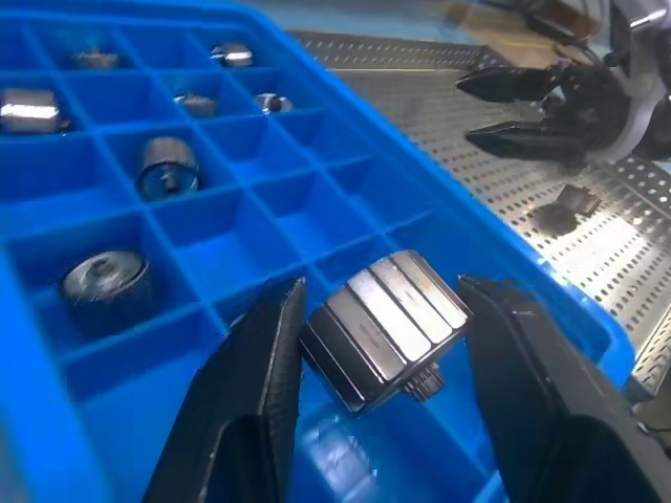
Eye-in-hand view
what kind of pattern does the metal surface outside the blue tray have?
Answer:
it's covered in rows of small round holes.
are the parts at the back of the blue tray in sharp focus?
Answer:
no, they look blurry compared with the part held in the gripper.
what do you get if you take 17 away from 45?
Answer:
it's 28
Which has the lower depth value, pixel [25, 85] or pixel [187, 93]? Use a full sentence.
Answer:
From the camera's viewpoint, the closer of pixel [25, 85] and pixel [187, 93] is pixel [25, 85].
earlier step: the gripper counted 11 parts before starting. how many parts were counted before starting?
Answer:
11 parts were counted before starting.
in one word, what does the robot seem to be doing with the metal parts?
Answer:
sorting
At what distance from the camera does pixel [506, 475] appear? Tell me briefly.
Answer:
The image puts pixel [506, 475] at a depth of 7.3 cm.
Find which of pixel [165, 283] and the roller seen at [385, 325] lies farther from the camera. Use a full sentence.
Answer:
Out of pixel [165, 283] and the roller seen at [385, 325], the one further from the camera is pixel [165, 283].
